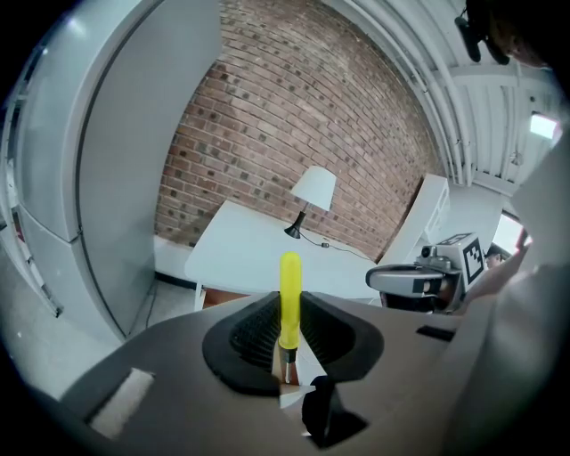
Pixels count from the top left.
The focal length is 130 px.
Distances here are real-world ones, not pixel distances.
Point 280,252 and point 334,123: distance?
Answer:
approx. 34.2 inches
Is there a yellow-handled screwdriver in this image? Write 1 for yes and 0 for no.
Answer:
1
